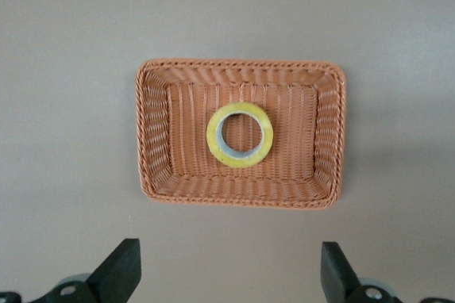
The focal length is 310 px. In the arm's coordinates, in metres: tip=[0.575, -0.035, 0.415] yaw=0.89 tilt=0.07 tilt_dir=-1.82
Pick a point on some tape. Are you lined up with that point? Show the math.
Tape: at (235, 159)
Where the gripper would land: (258, 154)
Error right in the picture ~ -0.039 m
Error up in the picture ~ -0.009 m
Picture right, in the arm's axes = (cos(yaw), sin(yaw)) = (cos(0.89), sin(0.89)) = (0.629, 0.777)
Picture up, in the arm's axes = (-sin(yaw), cos(yaw)) = (-0.777, 0.629)
Move = error right * picture right + error up * picture up = -0.039 * (0.629, 0.777) + (-0.009) * (-0.777, 0.629) = (-0.018, -0.036) m
Goal = tip + move = (0.575, -0.035) + (-0.018, -0.036) = (0.557, -0.071) m
Length of the move = sqrt((-0.018)**2 + (-0.036)**2) = 0.040 m
Lined up (within 0.02 m)? 0.040 >= 0.02, so no
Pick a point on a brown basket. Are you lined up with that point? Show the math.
Brown basket: at (180, 91)
Where the gripper would land: (258, 154)
Error right in the picture ~ -0.142 m
Error up in the picture ~ 0.110 m
Picture right, in the arm's axes = (cos(yaw), sin(yaw)) = (cos(0.89), sin(0.89)) = (0.629, 0.777)
Picture up, in the arm's axes = (-sin(yaw), cos(yaw)) = (-0.777, 0.629)
Move = error right * picture right + error up * picture up = -0.142 * (0.629, 0.777) + 0.110 * (-0.777, 0.629) = (-0.175, -0.041) m
Goal = tip + move = (0.575, -0.035) + (-0.175, -0.041) = (0.400, -0.076) m
Length of the move = sqrt((-0.175)**2 + (-0.041)**2) = 0.180 m
Lined up (within 0.02 m)? 0.180 >= 0.02, so no
